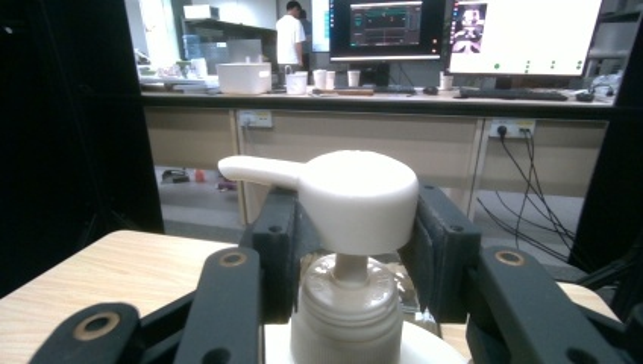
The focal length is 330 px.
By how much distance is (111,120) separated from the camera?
1.286 metres

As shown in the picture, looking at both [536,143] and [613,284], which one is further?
[536,143]

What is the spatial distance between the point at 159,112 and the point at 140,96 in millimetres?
576

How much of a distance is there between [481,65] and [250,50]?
12.485ft

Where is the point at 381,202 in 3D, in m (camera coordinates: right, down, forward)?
(0.015, 0.005, 0.080)

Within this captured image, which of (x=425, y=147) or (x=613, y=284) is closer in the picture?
(x=613, y=284)

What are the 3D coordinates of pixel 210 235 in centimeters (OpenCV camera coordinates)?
(-60.1, 29.4, 178.8)

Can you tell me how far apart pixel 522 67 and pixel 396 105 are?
0.931 meters

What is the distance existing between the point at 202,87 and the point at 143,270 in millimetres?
1422

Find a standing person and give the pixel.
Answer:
(290,35)

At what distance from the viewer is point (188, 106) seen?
46.46 inches

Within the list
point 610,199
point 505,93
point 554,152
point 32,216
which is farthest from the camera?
point 505,93

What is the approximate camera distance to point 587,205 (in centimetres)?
113.6

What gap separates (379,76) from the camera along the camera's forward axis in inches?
75.57

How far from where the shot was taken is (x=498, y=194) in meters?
1.895

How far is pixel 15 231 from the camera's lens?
1.209m

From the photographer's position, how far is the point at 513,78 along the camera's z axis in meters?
1.625

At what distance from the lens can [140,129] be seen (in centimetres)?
129.8
